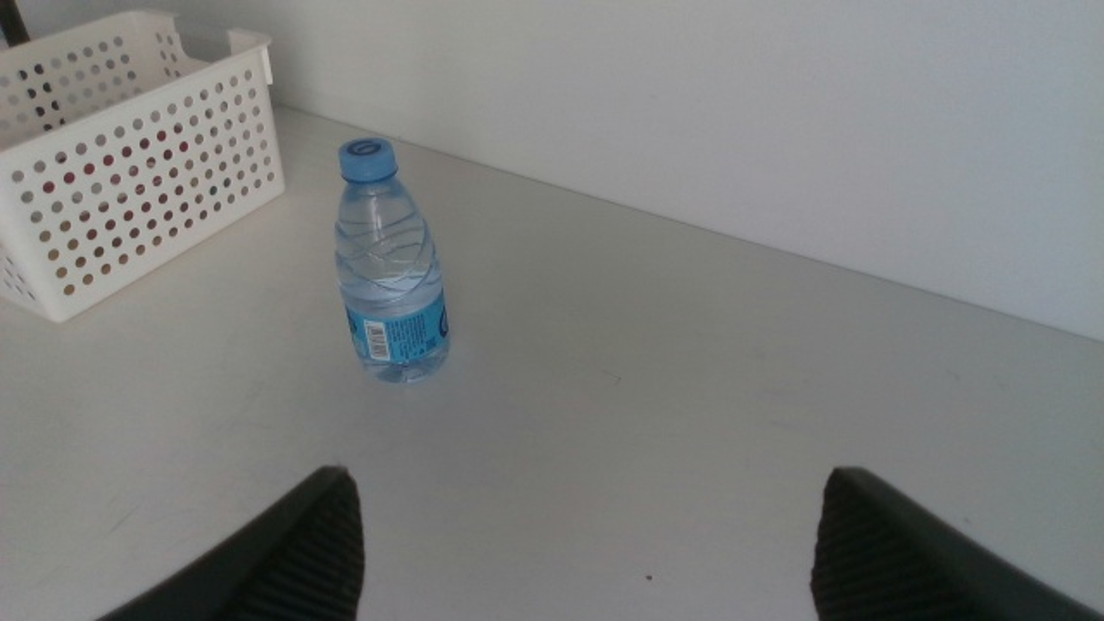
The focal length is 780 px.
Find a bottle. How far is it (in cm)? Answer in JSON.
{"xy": [388, 268], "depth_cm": 48.2}
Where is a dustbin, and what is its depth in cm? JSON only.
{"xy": [128, 156], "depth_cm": 59.0}
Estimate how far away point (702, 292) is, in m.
0.63
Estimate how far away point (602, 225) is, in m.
0.71
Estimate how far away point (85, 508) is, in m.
0.46
